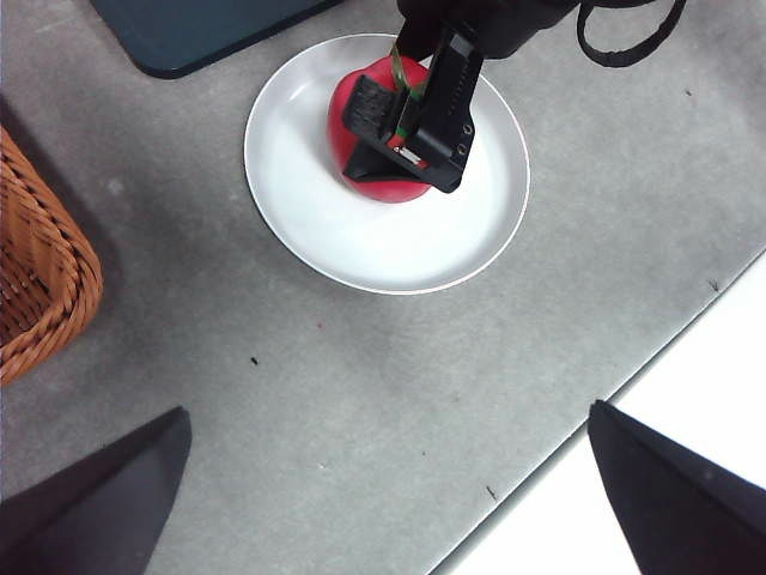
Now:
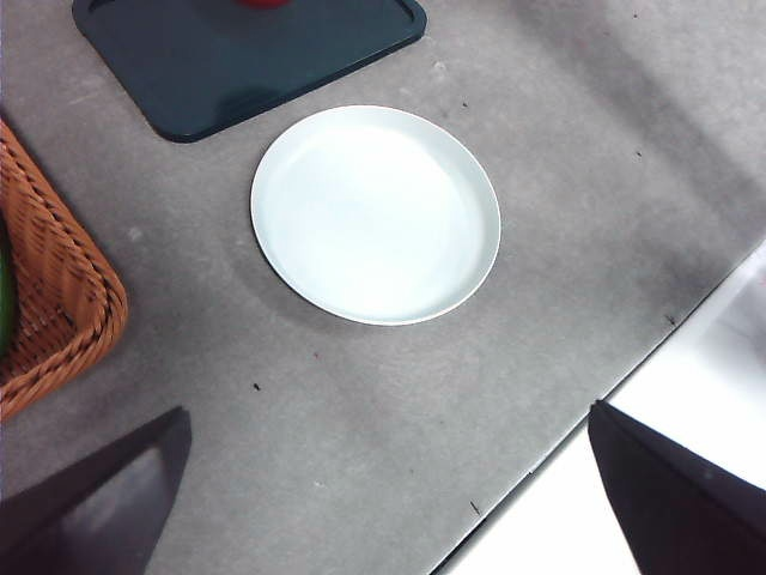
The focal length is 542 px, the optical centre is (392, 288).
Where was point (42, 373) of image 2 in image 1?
[7, 356]
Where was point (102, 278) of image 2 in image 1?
[71, 246]
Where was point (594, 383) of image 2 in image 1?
[625, 357]
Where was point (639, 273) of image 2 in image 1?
[682, 233]
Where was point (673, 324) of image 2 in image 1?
[716, 290]
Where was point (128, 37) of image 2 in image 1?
out of view
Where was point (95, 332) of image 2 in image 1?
[65, 309]
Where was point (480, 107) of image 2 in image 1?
hidden
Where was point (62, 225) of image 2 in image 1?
[24, 184]
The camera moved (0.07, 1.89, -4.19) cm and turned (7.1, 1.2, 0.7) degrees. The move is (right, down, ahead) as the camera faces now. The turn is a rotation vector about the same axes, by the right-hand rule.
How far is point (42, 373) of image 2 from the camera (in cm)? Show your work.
Same point in image 1: (7, 356)
Lens distortion: small
With the camera's turn undone = (7, 356) rotated by (-7.1, -1.2, -0.7) degrees = (-19, 432)
Disparity in x = -19 - 42 = -61 px
Pixels from centre = -19 - 392 = -411 px
Depth = (focal length * move right - pixels from centre * move ahead) / disparity = (542 * 0.07 - (-411) * (-4.19)) / (-61) = (37.94 - 1722.09) / (-61) = -1684.15 / (-61) = 27.6 cm
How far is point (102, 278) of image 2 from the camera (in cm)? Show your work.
Same point in image 1: (71, 246)
Lens distortion: small
With the camera's turn undone = (71, 246) rotated by (-7.1, -1.2, -0.7) degrees = (56, 317)
Disparity in x = 56 - 102 = -46 px
Pixels from centre = 56 - 392 = -336 px
Depth = (focal length * move right - pixels from centre * move ahead) / disparity = (542 * 0.07 - (-336) * (-4.19)) / (-46) = (37.94 - 1407.84) / (-46) = -1369.9 / (-46) = 29.8 cm
